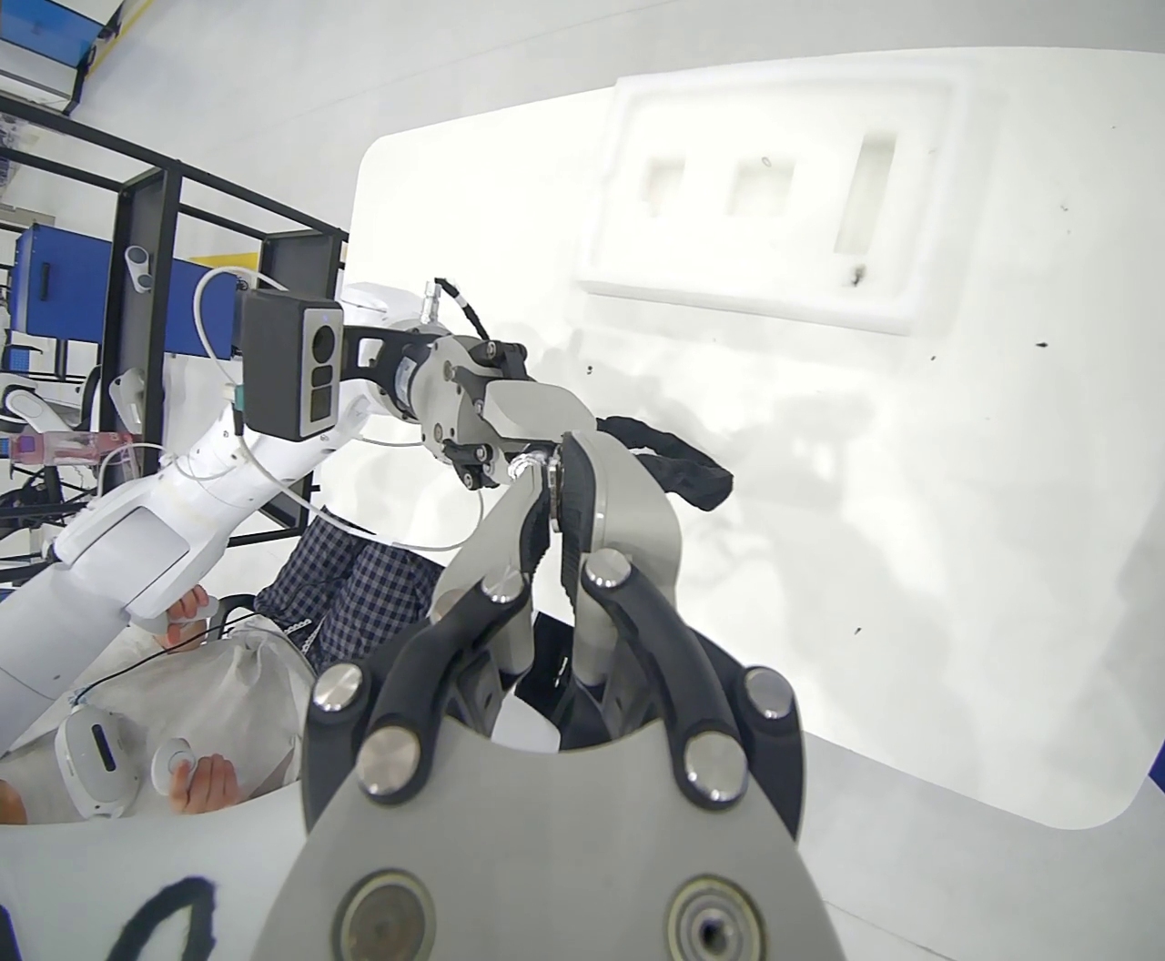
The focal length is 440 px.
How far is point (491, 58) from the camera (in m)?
1.279
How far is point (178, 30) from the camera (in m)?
2.463
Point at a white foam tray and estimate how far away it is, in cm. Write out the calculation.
Position in the image: (772, 271)
Opposite edges: (607, 153), (944, 198)
Size in the image = √((944 − 607)² + (198 − 153)²) = 340 px
True size ≈ 29.5 cm
Distance = focal length × true size ÷ size in the image = 440 × 29.5 ÷ 340 = 38.2 cm
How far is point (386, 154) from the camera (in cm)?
62.9
